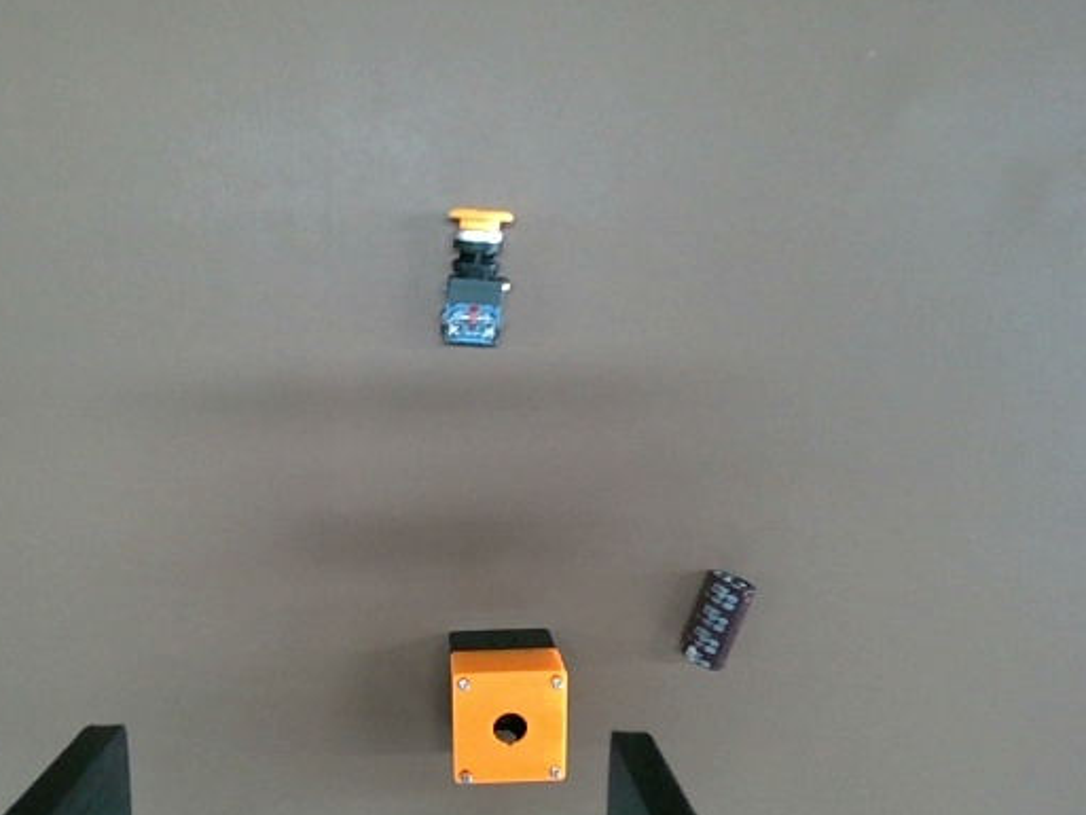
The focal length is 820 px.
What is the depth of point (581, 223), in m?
0.509
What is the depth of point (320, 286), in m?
0.514
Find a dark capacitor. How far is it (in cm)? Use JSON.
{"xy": [716, 623], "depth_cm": 54.8}
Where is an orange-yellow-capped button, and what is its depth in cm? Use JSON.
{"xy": [473, 293], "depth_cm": 48.9}
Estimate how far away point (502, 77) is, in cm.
48.8
